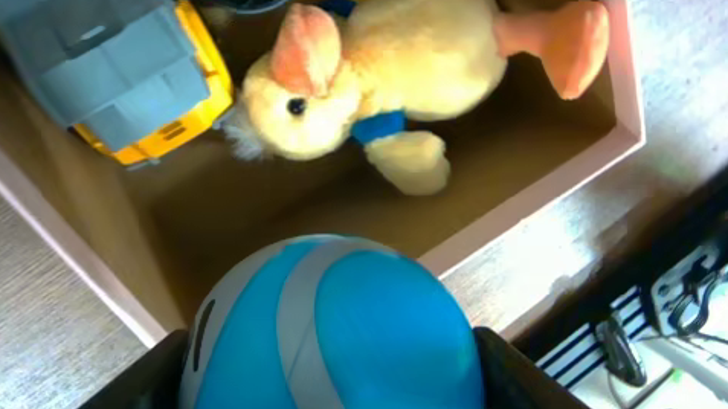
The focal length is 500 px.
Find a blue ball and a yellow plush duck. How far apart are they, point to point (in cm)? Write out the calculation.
Blue ball: at (331, 362), depth ≈ 7.1 cm
Yellow plush duck: at (411, 63), depth ≈ 18.4 cm
Gap in the image plane ≈ 7.5 cm
Depth gap = 18.4 − 7.1 = 11.3 cm
Straight-line distance = √(gap in the image plane² + depth gap²) = √(7.5² + 11.3²) = 13.6 cm
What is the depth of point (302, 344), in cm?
7.3
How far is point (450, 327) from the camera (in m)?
0.081
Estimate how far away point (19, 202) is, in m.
0.122
